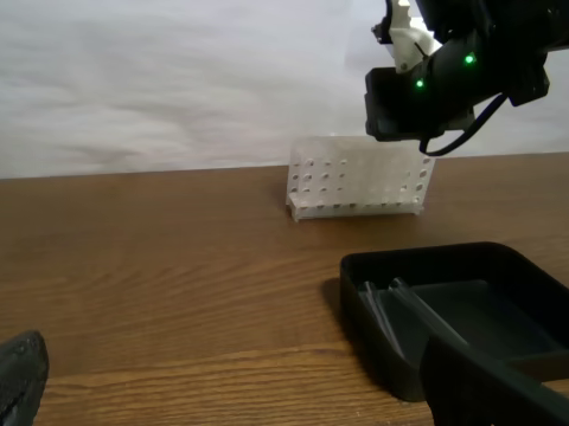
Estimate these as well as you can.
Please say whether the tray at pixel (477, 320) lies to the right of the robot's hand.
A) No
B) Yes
B
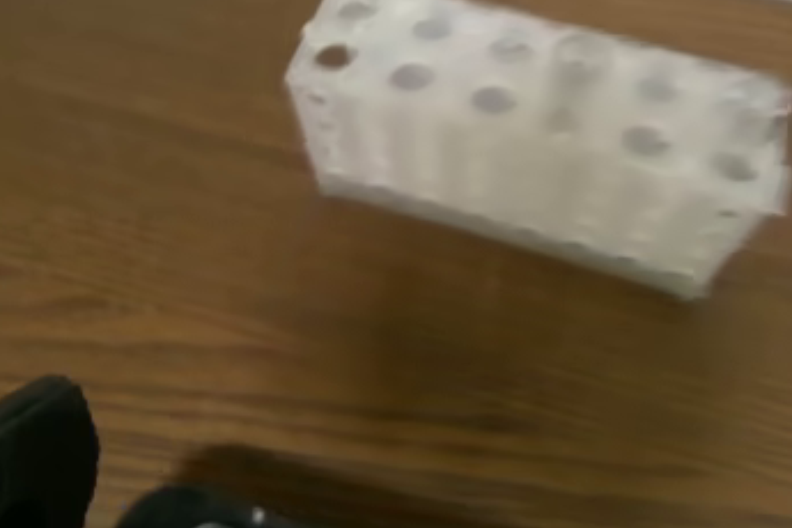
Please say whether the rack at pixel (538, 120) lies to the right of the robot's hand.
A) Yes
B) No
A
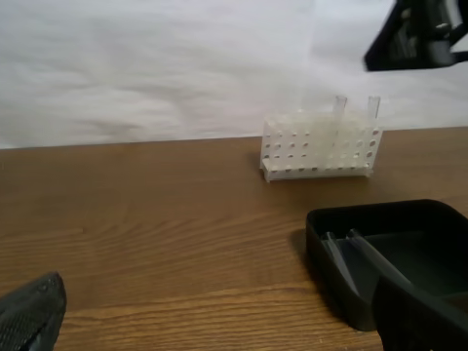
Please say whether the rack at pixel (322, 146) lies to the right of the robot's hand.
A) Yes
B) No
A
